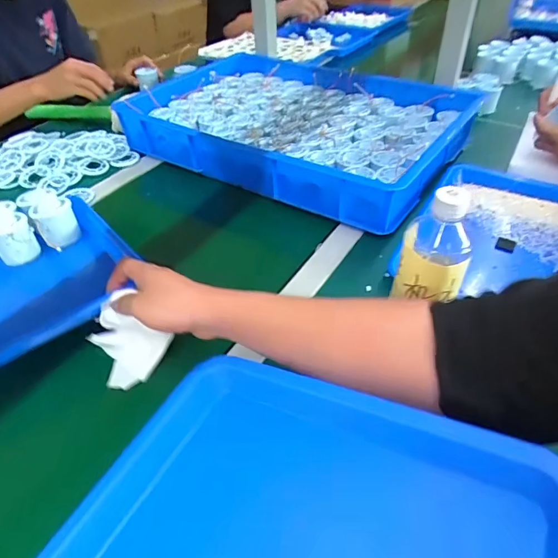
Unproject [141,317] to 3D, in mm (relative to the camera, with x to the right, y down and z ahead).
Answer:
(-139, 39, 433)

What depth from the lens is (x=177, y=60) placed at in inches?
44.98

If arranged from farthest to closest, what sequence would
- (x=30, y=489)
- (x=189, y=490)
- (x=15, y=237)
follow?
(x=15, y=237)
(x=30, y=489)
(x=189, y=490)

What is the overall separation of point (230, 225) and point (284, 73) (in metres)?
0.481

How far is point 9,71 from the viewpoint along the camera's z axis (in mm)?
1013

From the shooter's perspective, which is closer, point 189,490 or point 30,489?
point 189,490

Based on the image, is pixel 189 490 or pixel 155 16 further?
pixel 155 16

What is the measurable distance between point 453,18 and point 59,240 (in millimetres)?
824

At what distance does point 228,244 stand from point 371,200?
25.5 centimetres

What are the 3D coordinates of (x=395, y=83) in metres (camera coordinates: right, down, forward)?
(0.237, -0.396, 0.869)

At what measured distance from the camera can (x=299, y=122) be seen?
32.79 inches

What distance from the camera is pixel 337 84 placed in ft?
3.242

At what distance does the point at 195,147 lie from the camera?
28.95 inches

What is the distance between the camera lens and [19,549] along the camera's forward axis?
0.469 m

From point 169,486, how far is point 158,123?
2.067 ft

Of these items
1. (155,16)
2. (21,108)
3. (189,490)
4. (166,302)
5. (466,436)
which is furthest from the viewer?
(155,16)

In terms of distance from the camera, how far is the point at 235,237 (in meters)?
0.737

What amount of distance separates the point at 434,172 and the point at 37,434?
69.4cm

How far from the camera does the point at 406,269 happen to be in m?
0.433

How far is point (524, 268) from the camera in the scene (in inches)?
23.04

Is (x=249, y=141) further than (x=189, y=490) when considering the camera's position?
Yes

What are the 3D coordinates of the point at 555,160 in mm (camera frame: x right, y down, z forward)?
(459, -197, 711)

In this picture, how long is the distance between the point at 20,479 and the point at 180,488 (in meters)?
0.240
